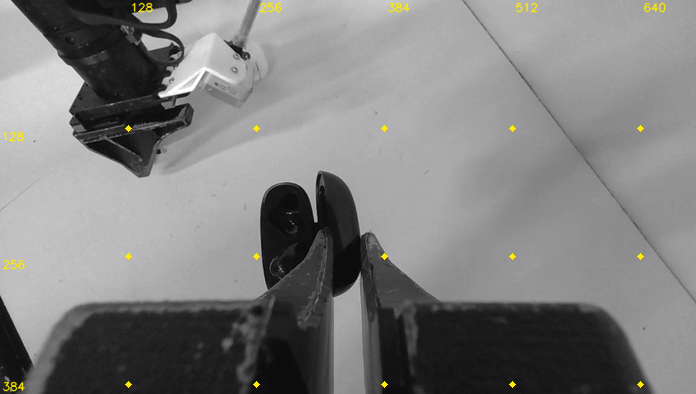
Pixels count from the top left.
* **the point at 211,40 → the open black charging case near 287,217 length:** 220mm
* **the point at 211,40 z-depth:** 299mm
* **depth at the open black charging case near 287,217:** 159mm
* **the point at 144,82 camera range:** 299mm
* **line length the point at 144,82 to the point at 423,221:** 334mm
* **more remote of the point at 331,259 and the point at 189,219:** the point at 189,219
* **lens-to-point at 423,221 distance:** 451mm
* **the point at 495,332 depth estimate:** 33mm
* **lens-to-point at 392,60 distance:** 511mm
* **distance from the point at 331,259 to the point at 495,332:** 78mm
